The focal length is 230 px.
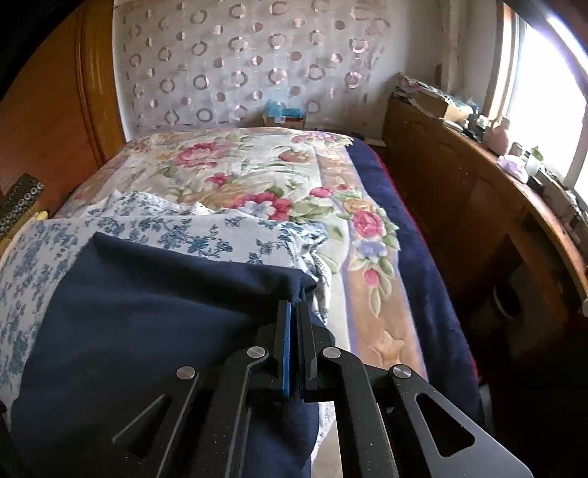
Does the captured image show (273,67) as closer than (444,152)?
No

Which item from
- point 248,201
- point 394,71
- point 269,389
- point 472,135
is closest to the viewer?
point 269,389

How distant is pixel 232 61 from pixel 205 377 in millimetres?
1947

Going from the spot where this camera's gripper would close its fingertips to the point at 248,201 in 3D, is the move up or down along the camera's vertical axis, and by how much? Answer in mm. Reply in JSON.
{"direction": "up", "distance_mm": 197}

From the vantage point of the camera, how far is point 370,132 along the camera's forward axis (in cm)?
174.7

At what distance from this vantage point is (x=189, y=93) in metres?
1.415

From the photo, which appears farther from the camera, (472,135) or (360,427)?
(472,135)

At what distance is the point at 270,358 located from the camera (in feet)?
0.257

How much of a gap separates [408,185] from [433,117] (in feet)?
1.733

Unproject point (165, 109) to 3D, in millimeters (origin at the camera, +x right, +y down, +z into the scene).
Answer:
(-1092, -1211, 1473)

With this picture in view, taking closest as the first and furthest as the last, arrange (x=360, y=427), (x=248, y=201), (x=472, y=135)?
(x=360, y=427)
(x=248, y=201)
(x=472, y=135)

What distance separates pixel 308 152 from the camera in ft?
3.295

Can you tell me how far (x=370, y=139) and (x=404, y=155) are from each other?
0.408 meters

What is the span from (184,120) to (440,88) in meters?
2.109

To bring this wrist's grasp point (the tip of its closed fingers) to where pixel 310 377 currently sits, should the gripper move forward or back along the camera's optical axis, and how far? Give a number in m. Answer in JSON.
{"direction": "back", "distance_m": 0.060}

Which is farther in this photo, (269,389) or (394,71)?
(394,71)

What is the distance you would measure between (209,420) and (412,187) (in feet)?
5.386

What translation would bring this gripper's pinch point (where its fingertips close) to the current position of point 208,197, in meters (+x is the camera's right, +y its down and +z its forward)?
(-0.296, -0.220, 0.622)

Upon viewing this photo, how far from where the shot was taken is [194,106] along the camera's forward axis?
1503 mm

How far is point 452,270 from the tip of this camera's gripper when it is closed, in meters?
1.262

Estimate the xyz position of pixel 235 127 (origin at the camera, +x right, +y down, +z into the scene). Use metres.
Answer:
(-0.479, -1.028, 1.693)

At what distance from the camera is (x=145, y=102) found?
4.536 feet

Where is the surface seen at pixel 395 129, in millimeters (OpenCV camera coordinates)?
(805, -947, 1494)

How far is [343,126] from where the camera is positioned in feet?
5.625

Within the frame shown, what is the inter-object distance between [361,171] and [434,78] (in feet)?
4.843

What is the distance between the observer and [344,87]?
4.780ft

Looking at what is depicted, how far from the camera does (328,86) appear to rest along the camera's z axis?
1.461 m
